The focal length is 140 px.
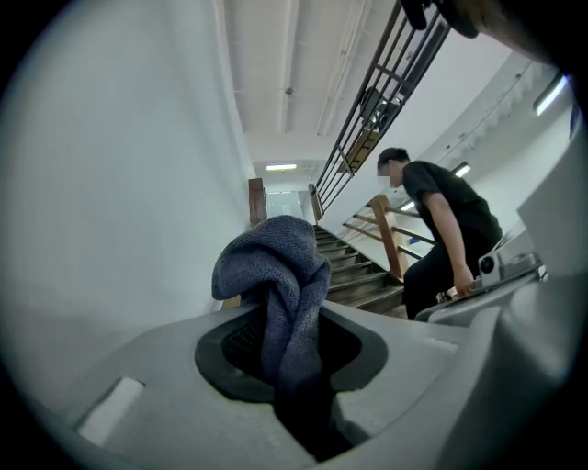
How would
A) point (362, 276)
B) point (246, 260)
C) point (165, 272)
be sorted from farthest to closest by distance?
point (362, 276), point (165, 272), point (246, 260)

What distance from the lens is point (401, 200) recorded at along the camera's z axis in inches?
87.34

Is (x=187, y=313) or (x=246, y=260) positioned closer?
(x=246, y=260)

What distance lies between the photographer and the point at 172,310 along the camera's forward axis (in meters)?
0.146

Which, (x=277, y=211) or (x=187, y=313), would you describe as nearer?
(x=187, y=313)

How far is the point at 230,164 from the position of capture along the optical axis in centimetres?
59.8

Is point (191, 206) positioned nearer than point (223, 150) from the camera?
Yes

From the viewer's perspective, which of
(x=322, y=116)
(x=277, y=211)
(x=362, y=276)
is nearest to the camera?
(x=362, y=276)

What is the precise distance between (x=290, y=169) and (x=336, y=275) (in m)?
4.447

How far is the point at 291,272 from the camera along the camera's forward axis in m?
0.085

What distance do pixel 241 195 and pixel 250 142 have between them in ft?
14.737

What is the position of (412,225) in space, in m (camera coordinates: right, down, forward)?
(2.296, -0.171, 2.200)

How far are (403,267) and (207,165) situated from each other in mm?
1761

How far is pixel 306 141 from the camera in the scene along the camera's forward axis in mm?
4347

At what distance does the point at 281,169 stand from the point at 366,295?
4789 mm

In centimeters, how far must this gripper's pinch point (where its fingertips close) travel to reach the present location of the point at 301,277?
3.4

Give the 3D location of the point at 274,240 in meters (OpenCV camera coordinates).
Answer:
(-0.012, 0.004, 0.086)

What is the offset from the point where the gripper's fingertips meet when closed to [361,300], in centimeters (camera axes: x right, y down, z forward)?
(59.7, 53.7, 97.9)

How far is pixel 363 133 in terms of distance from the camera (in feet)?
5.526

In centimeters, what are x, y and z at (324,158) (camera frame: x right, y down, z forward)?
(106.9, -257.5, 429.8)

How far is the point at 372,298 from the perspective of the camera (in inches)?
41.33

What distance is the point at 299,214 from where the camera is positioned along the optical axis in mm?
5419

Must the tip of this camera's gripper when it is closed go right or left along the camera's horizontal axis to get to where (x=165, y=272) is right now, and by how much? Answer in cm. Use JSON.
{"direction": "left", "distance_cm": 18.9}

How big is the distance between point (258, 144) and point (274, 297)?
17.099 feet

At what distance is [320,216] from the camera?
11.244 feet

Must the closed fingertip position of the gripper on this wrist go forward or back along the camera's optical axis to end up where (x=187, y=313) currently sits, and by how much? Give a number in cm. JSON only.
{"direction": "forward", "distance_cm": 7.0}

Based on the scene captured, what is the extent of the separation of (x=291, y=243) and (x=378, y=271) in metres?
1.802
